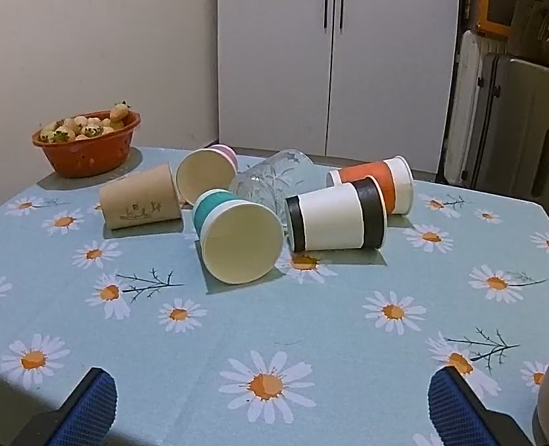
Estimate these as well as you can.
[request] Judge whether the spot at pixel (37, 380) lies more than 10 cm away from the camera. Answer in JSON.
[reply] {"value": true}
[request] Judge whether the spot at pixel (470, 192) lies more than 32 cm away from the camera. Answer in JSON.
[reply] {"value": true}
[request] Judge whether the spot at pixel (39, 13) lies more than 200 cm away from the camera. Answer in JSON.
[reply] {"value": false}
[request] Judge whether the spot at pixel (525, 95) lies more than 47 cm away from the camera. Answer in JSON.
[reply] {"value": true}
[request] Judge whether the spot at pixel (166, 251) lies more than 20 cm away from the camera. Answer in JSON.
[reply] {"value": true}
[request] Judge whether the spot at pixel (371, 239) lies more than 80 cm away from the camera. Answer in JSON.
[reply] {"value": false}
